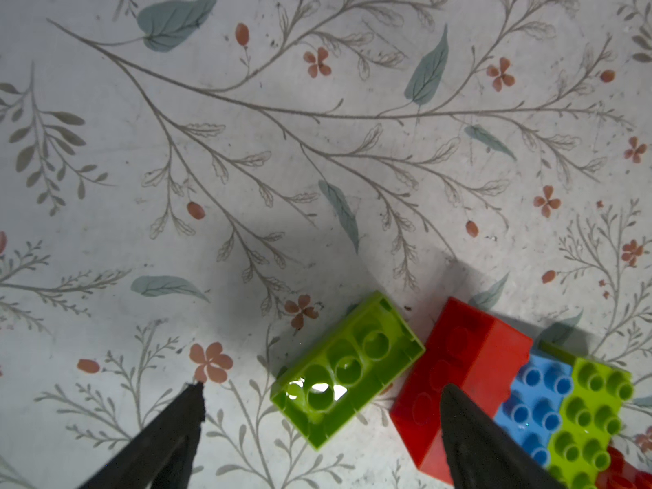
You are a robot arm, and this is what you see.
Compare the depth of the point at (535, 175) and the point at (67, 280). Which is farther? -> the point at (535, 175)
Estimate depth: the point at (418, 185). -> approximately 13.0cm
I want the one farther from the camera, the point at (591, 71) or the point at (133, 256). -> the point at (591, 71)
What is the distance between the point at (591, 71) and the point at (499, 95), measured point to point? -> approximately 5.0cm
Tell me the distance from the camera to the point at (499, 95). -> approximately 13.2cm
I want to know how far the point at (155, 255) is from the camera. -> approximately 11.6cm
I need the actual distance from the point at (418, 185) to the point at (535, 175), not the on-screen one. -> approximately 6.1cm
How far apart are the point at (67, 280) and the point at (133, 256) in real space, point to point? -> approximately 2.8cm
